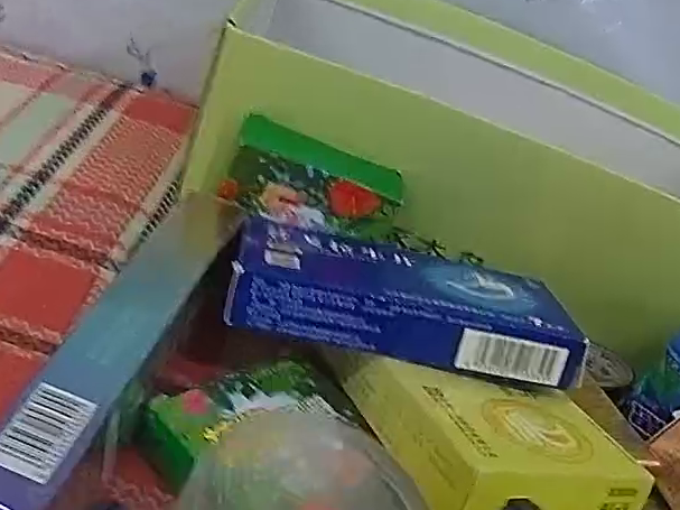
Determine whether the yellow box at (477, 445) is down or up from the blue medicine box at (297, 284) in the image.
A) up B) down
B) down

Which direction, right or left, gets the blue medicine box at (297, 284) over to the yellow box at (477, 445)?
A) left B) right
B) right

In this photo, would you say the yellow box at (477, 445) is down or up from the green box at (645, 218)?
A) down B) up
A) down

